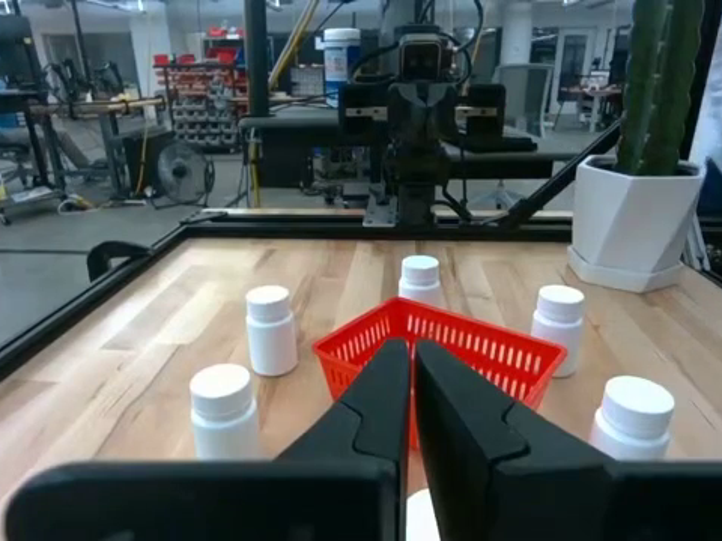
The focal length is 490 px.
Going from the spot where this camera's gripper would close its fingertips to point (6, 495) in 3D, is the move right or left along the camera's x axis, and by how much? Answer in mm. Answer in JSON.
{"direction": "left", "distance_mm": 208}

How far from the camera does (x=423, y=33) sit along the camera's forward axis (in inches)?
19.14

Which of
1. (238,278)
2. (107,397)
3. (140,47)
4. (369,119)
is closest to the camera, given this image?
(107,397)

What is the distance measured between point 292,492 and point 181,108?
4.043 meters

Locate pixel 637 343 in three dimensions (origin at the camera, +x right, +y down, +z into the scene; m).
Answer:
(0.222, 0.059, 0.386)

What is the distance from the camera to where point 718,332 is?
39.6cm

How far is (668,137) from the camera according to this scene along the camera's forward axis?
497 mm

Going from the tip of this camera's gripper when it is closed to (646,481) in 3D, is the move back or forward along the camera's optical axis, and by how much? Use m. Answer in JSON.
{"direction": "back", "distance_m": 0.075}

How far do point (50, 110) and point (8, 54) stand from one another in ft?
1.408

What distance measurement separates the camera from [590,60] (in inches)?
124.71

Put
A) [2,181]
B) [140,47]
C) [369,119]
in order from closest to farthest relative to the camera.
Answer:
[369,119] < [2,181] < [140,47]

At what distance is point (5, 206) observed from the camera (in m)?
3.228

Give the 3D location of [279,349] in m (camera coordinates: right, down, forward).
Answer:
(-0.060, 0.057, 0.355)

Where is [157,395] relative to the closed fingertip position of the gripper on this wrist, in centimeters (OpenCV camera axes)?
(-15.5, 6.8, 23.2)

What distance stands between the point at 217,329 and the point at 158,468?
0.397 metres

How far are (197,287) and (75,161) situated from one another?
3.838 meters

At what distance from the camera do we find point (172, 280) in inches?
19.60

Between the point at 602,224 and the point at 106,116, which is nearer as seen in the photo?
the point at 602,224

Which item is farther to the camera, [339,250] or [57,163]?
[57,163]

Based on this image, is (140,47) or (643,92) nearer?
(643,92)

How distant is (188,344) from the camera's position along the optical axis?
39.6 centimetres

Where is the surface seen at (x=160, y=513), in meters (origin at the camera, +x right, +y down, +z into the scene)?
(-0.015, 0.018, 0.035)

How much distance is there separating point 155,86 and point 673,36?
4.025m

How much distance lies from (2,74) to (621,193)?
13.488 ft

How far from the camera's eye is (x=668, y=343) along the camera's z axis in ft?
1.263

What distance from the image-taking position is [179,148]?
345.7 cm

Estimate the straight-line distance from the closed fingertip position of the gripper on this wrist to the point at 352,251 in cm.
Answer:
44.9
